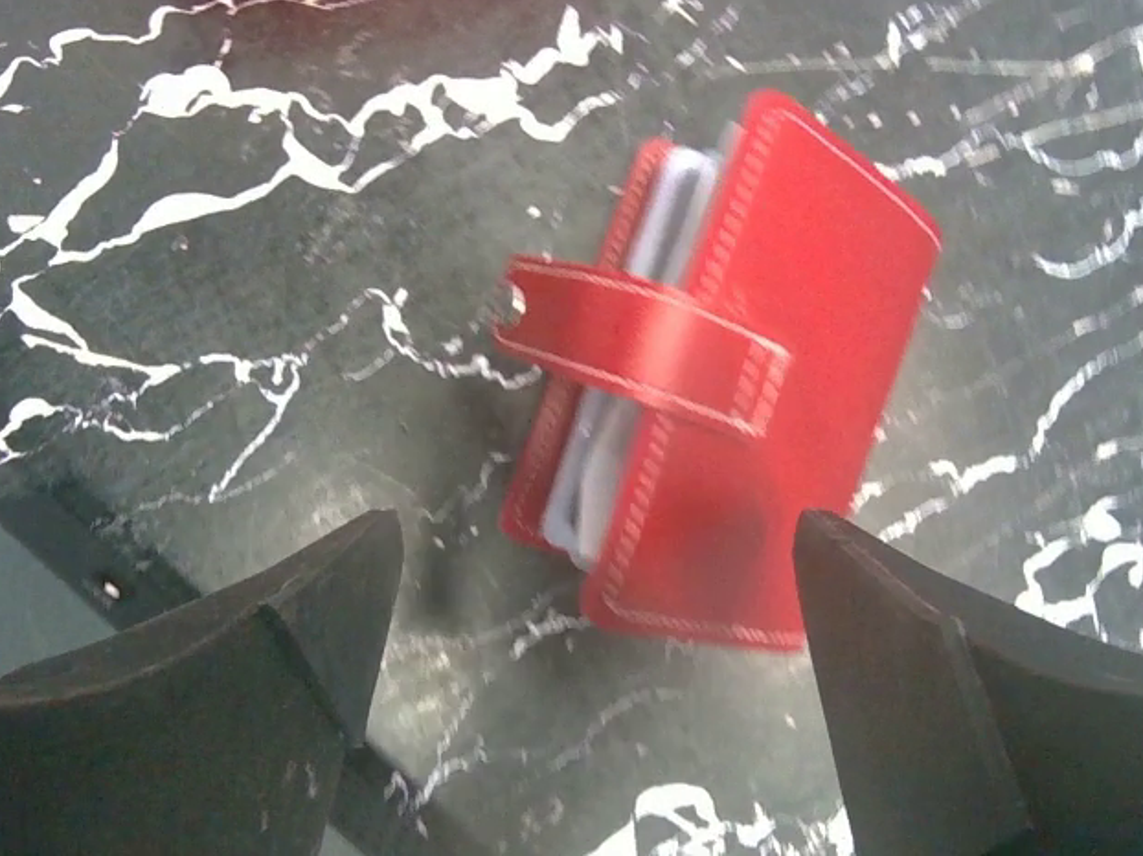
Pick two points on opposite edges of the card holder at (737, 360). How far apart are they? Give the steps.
Physical size ≈ 10.6 cm
Edges: (597, 624), (780, 96)
Size in the image = √((780 - 597)² + (624 - 96)²) = 559 px
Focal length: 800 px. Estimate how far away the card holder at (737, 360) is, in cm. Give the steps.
Depth = focal length × physical size / size in the image = 800 × 10.6 / 559 = 15.2 cm
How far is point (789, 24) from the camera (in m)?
0.202
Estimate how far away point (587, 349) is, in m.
0.148
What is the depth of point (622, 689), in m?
0.201
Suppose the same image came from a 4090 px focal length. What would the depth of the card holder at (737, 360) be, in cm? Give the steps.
Depth = focal length × physical size / size in the image = 4090 × 10.6 / 559 = 77.6 cm
